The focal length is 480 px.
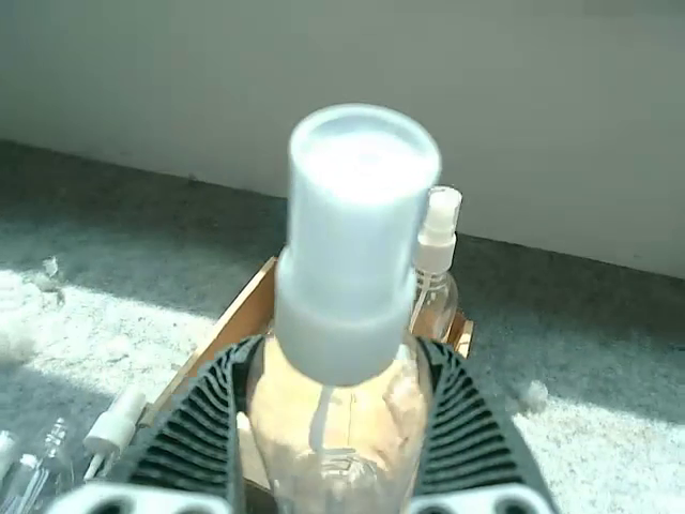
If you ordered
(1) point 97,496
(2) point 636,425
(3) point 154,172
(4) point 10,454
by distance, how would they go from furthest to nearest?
(3) point 154,172, (2) point 636,425, (4) point 10,454, (1) point 97,496

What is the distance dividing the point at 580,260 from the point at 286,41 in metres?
0.329

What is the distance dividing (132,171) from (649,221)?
49.8 centimetres

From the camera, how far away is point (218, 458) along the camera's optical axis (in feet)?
0.282

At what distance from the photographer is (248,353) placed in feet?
0.372

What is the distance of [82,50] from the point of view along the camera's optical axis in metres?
0.434

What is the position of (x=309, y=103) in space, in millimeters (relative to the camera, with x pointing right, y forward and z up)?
(-39, 422, 135)

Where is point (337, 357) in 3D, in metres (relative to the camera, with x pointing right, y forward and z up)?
(-0.003, 0.095, -0.020)

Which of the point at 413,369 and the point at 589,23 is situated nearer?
the point at 413,369

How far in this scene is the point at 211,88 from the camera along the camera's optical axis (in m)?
0.432

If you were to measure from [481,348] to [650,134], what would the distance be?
0.214 m

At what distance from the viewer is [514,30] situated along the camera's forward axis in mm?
352

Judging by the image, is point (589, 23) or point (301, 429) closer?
point (301, 429)

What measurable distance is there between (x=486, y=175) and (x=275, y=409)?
0.368 meters

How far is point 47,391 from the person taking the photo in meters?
0.305

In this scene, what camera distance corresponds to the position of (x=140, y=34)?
414 millimetres

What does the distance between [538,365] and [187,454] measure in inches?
12.68

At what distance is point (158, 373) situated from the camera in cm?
32.3

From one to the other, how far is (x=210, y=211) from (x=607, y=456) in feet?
1.240

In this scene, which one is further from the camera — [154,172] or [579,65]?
[154,172]

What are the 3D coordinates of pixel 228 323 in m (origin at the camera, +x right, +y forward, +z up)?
(-0.080, 0.309, -0.042)

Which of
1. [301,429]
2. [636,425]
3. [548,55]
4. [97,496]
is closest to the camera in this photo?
[97,496]

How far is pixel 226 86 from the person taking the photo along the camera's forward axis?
1.402 ft
